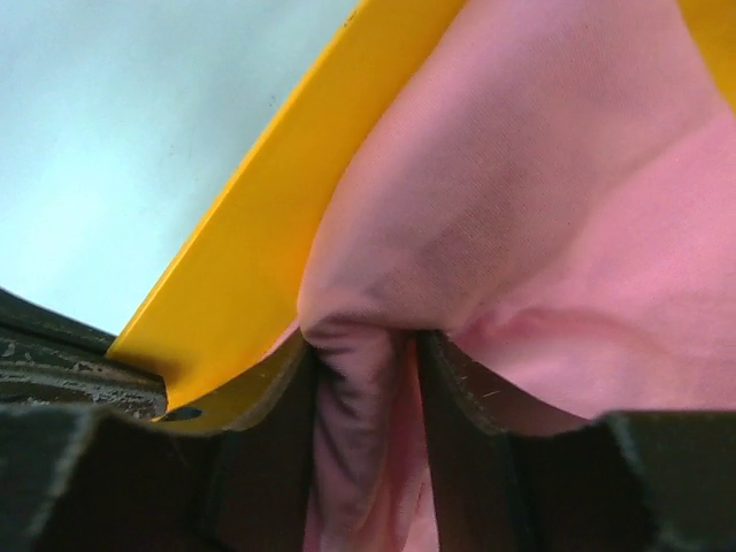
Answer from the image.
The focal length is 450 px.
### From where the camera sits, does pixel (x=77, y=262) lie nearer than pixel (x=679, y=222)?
nope

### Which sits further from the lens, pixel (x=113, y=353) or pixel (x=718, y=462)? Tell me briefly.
Pixel (x=113, y=353) is the farther one.

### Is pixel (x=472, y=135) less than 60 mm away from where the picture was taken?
nope

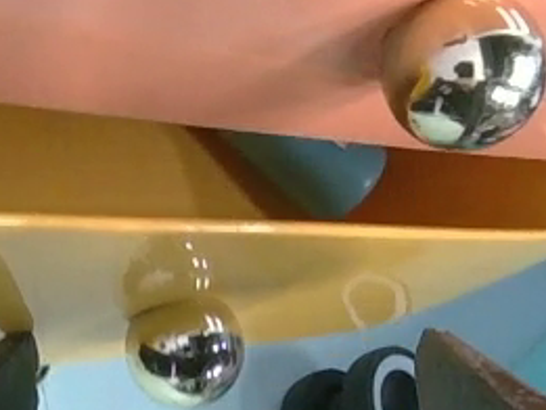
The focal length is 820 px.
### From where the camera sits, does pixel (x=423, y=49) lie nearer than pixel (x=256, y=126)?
yep

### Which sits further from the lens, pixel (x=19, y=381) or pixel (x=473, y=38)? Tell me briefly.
Pixel (x=19, y=381) is the farther one.

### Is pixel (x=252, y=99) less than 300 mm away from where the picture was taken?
yep

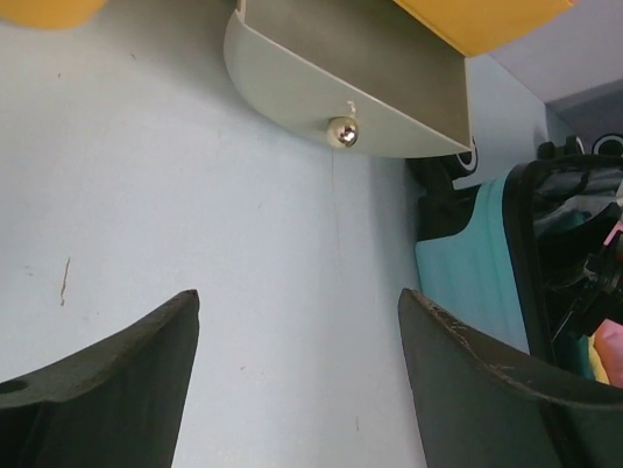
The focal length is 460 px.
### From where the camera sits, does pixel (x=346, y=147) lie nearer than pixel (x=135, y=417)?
nope

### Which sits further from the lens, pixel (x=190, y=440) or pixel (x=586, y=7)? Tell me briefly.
Pixel (x=586, y=7) is the farther one.

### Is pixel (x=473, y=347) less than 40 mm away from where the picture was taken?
nope

